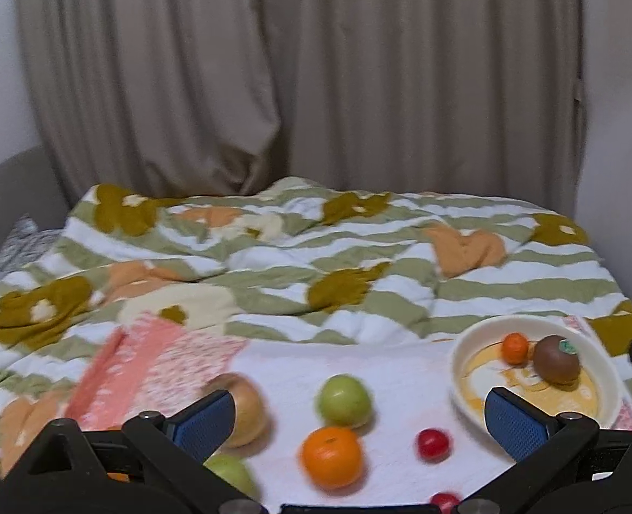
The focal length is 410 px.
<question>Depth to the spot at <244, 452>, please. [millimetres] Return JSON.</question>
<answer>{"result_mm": 362}</answer>
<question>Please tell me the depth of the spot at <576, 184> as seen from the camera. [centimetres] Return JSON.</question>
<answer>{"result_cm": 125.2}</answer>
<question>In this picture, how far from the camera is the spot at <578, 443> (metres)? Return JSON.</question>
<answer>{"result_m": 0.072}</answer>
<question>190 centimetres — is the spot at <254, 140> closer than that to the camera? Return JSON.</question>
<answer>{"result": true}</answer>
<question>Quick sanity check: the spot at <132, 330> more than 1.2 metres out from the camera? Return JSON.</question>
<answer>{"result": false}</answer>
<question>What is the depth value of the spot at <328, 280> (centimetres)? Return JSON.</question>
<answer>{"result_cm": 91.8}</answer>
